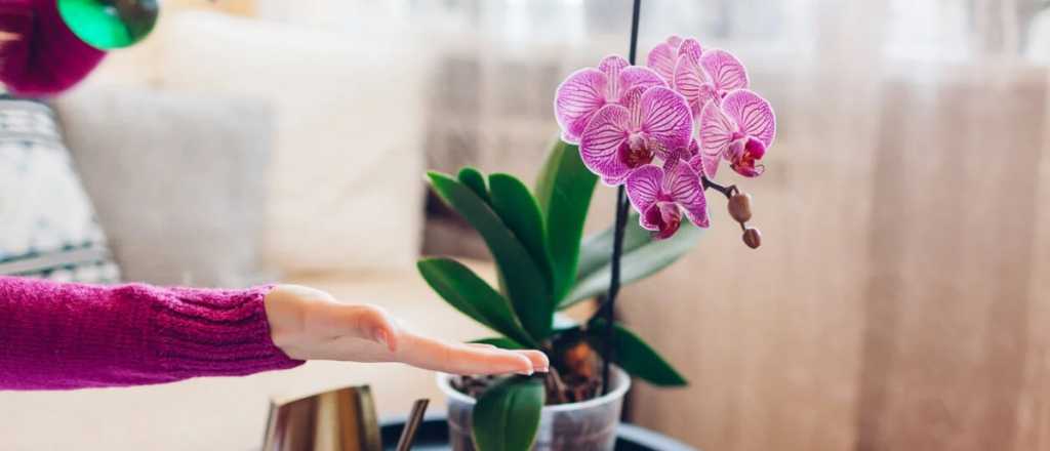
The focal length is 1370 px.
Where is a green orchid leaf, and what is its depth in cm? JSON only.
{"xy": [505, 256], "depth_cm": 99.8}
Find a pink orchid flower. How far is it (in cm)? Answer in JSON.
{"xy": [636, 132], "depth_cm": 81.4}
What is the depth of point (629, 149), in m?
0.815
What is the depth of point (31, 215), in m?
1.373
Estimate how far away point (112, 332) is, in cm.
74.1
